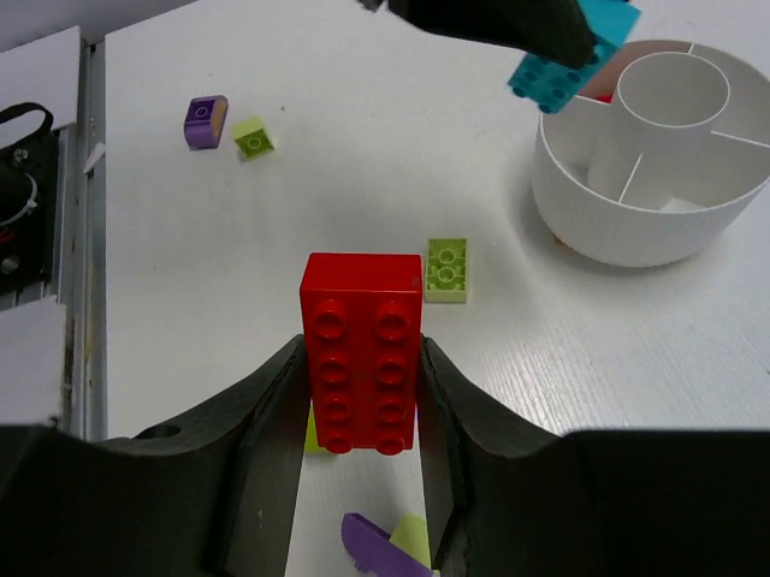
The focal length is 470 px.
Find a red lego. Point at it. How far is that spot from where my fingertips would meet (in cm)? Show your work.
Where the fingertips would meet: at (365, 348), depth ≈ 14.9 cm
Red lego: at (362, 299), depth ≈ 12.0 cm
Forward = object depth − fingertip depth = 12.0 − 14.9 = -2.9 cm
Right of the fingertips ≈ 0.1 cm
Down from the fingertips ≈ -1.5 cm
Straight-line distance = √(forward² + right² + down²) = √((-2.9)² + 0.1² + (-1.5)²) = 3.3 cm
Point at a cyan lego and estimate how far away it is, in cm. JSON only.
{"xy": [542, 81], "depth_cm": 21.8}
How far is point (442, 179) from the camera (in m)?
0.43
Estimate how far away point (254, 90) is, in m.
0.52
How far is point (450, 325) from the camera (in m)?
0.37
